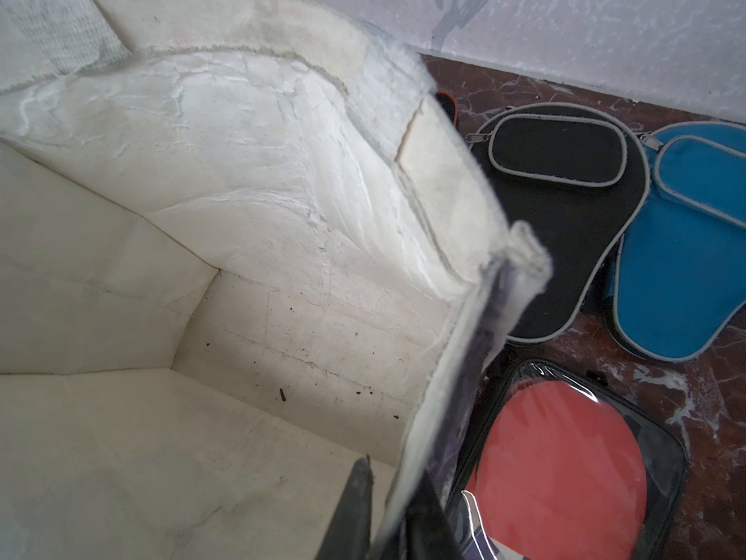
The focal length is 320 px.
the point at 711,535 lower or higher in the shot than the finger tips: lower
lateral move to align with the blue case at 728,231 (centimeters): 35.2 right
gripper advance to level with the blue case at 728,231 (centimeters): 26.2
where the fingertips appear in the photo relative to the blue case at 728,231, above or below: below
